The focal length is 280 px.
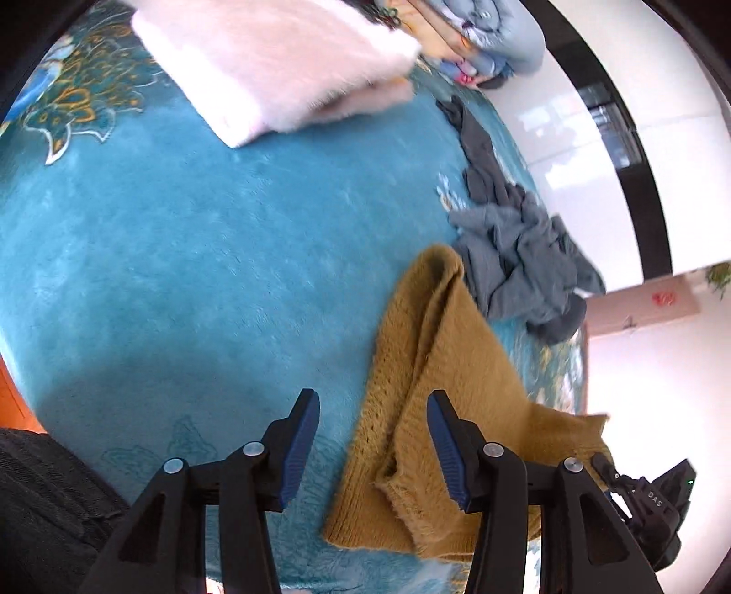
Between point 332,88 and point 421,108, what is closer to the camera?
point 332,88

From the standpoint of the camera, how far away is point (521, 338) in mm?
465

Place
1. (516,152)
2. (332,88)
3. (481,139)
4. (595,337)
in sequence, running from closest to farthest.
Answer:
(332,88), (481,139), (516,152), (595,337)

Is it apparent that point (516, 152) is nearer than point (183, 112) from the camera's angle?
No

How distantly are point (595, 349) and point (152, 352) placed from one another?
3.258 meters

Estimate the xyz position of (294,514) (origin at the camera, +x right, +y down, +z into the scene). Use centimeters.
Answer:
(-4.9, 13.0, 15.3)

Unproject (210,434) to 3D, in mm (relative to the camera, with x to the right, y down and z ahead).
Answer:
(-89, 64, 132)

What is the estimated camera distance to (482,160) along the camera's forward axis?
0.499 meters

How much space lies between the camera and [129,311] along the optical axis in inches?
4.41

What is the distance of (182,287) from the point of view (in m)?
0.136

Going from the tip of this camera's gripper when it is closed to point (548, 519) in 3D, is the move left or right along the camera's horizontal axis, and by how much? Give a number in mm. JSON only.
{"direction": "right", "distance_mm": 53}

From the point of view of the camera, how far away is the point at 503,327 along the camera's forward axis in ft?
1.350

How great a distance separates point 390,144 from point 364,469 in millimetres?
367

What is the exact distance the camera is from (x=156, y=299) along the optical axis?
125 mm

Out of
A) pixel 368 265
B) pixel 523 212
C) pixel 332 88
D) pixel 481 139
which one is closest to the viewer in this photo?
pixel 332 88

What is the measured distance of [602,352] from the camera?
6.956ft

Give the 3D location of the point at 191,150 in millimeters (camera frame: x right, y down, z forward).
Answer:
(-125, -121, 143)

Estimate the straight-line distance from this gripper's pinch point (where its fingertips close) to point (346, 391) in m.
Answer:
0.076

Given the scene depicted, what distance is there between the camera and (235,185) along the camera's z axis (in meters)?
0.167

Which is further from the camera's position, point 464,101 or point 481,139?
point 464,101

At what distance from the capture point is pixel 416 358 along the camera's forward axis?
0.758ft

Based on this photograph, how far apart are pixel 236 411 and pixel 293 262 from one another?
0.108 metres

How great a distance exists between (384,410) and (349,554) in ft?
0.418

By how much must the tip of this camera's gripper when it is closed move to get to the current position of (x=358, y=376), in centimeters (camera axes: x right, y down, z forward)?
(-0.6, 0.8, 8.3)

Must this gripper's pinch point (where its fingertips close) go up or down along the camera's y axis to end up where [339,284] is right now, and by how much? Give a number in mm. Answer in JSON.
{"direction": "up", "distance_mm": 63}

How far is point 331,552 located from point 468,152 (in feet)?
2.258

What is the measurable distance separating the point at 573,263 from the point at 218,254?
1.749ft
